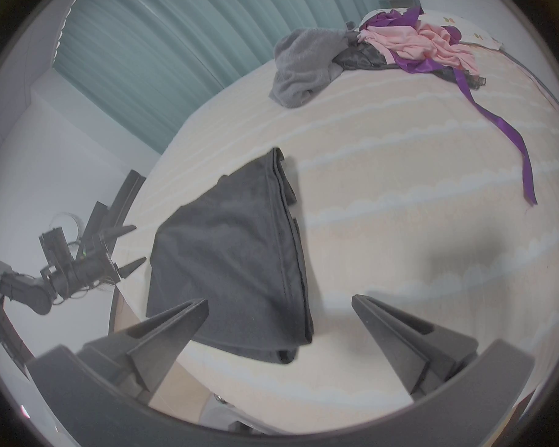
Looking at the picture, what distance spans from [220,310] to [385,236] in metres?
0.17

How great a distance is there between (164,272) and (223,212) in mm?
152

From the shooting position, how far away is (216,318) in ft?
0.45

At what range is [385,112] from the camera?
0.528 feet

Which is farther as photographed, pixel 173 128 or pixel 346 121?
pixel 173 128

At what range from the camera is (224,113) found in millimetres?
499

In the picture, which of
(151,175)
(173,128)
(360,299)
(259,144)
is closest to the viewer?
(360,299)

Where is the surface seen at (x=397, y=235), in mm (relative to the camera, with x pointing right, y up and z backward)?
(96, -10, -110)

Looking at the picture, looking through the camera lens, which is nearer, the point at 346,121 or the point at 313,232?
the point at 313,232

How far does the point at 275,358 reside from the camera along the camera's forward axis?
4.29 inches

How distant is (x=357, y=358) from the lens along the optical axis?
0.288 feet

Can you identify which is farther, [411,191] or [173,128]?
[173,128]

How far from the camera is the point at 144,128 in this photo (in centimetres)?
152.4

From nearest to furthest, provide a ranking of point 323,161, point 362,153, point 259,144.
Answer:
point 362,153 → point 323,161 → point 259,144

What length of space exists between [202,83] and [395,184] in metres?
1.86

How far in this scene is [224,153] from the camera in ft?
1.06

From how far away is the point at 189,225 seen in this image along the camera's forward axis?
0.754 feet

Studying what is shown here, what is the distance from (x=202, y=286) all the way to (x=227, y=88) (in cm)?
135.4

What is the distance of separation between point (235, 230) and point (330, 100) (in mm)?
268

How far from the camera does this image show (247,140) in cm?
29.7

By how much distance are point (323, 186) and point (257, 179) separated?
0.08 m

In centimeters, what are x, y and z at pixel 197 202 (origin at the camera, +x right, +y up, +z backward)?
(-13.7, 3.5, -24.5)

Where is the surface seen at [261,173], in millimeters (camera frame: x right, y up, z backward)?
(-22, 62, -192)
